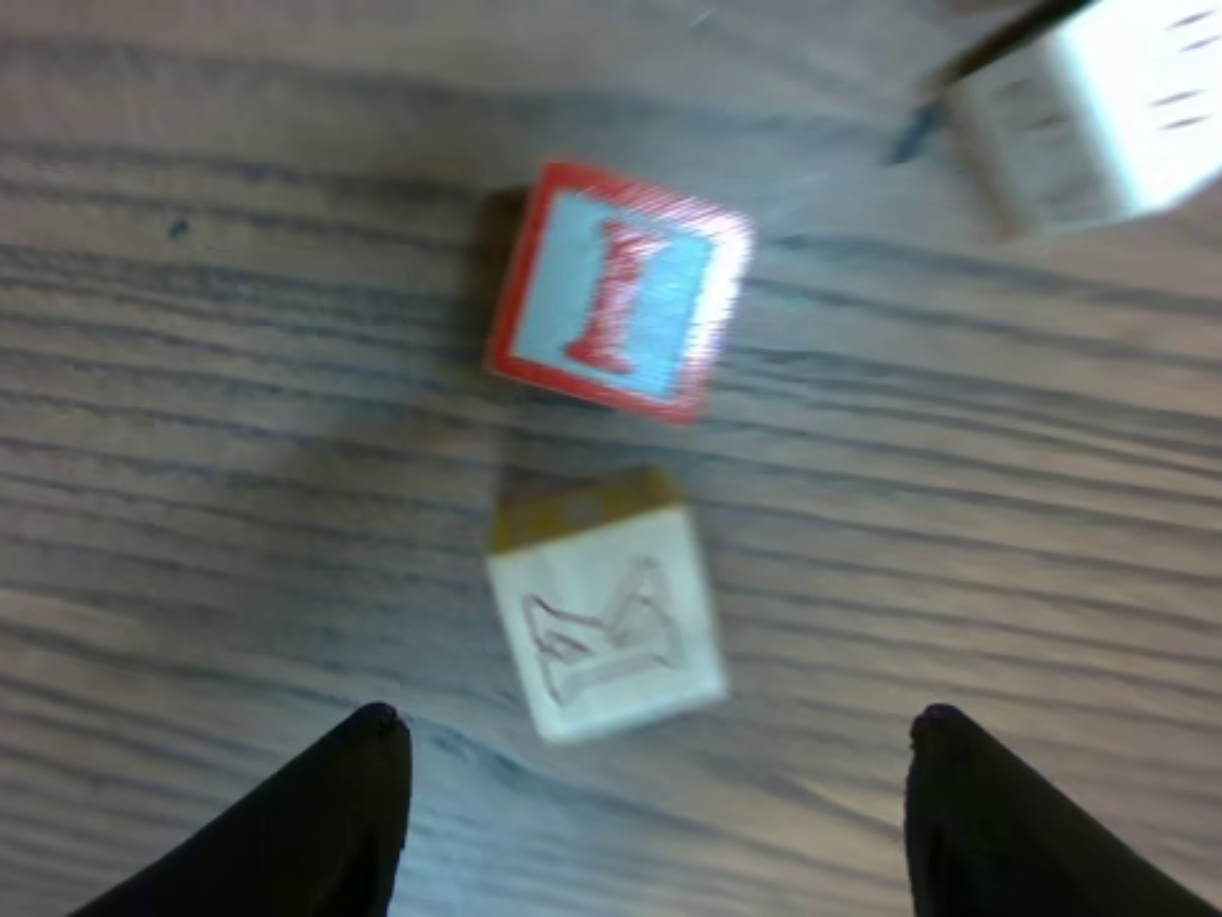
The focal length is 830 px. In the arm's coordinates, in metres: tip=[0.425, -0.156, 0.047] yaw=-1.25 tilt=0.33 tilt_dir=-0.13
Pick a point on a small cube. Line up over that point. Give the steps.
Small cube: pixel (596, 569)
Going straight down, the gripper lands at: (615, 667)
Error right in the picture ≈ -0.003 m
Error up in the picture ≈ 0.015 m
Picture right, in the arm's axes = (cos(yaw), sin(yaw)) = (cos(-1.25), sin(-1.25)) = (0.315, -0.949)
Picture up, in the arm's axes = (-sin(yaw), cos(yaw)) = (0.949, 0.315)
Move = error right × picture right + error up × picture up = -0.003 × (0.315, -0.949) + 0.015 × (0.949, 0.315) = (0.013, 0.008) m
Target = tip + move = (0.425, -0.156) + (0.013, 0.008) = (0.438, -0.148) m
Length of the move = √(0.013² + 0.008²) = 0.015 m
Lined up to begin with (within 0.02 m)? 0.015 < 0.02, so yes
